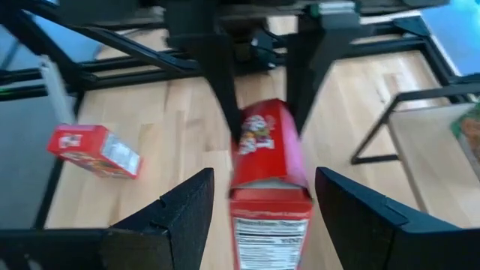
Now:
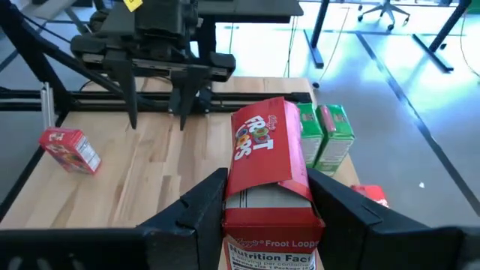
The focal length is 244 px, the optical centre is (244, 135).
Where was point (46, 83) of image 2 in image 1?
[45, 56]
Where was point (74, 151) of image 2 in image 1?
[101, 157]
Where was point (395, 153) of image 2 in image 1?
out of view
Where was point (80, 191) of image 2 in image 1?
[123, 205]
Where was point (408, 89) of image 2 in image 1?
out of view
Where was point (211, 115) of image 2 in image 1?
[278, 70]
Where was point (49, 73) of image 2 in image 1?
[44, 42]
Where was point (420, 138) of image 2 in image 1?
out of view
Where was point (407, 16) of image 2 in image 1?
out of view
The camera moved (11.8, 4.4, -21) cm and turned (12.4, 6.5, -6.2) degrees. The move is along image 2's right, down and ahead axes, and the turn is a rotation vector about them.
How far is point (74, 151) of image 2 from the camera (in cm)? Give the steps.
Same point in image 1: (101, 157)
Lens distortion: small
Without the rotation = (101, 157) rotated by (-12.4, -6.5, 6.2) degrees = (49, 197)
Parallax in y = 197 − 151 = 46 px
Pixels from centre = 197 − 135 = 62 px
Depth = (focal length × move down − pixels from centre × move ahead) ÷ parallax = (244 × 4.4 − 62 × (-21)) ÷ 46 = (1073.6 − (-1302)) ÷ 46 = 2375.6 ÷ 46 = 51.6 cm
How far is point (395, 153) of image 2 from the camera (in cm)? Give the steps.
Same point in image 1: out of view, so can't triangulate
Depth ≈ 178.7 cm
